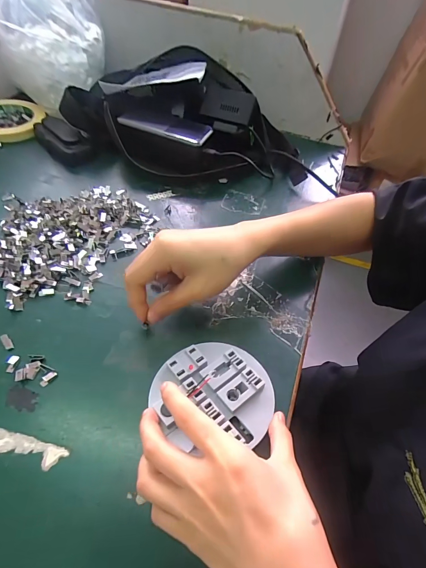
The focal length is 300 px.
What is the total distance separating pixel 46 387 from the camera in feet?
0.874

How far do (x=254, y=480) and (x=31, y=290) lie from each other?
0.290 m

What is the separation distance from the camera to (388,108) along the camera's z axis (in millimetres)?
1173

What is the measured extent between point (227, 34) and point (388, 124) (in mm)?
951

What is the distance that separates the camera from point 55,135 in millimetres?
486

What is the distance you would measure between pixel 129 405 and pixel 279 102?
1.739 feet

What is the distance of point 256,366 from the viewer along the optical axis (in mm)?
258

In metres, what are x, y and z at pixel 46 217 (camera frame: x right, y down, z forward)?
(-0.189, -0.072, 0.389)

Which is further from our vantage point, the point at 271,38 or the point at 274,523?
the point at 271,38

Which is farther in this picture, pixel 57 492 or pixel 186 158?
pixel 186 158

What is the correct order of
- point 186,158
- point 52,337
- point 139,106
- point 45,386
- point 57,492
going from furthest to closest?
1. point 139,106
2. point 186,158
3. point 52,337
4. point 45,386
5. point 57,492

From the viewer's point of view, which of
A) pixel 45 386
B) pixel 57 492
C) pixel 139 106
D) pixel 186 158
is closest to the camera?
pixel 57 492

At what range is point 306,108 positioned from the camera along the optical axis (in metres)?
0.535

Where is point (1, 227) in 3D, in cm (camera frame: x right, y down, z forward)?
(-24.1, -5.9, 39.0)

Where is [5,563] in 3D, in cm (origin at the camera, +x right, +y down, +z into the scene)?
(-13.3, 18.1, 18.7)

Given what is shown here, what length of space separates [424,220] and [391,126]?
3.781 ft

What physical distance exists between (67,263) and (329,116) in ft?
1.544

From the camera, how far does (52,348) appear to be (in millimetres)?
289

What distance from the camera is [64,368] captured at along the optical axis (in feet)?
0.909

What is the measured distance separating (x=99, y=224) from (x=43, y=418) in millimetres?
229

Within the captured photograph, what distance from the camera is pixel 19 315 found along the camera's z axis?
1.032 feet

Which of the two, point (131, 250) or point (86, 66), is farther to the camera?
point (86, 66)

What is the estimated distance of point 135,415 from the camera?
252mm
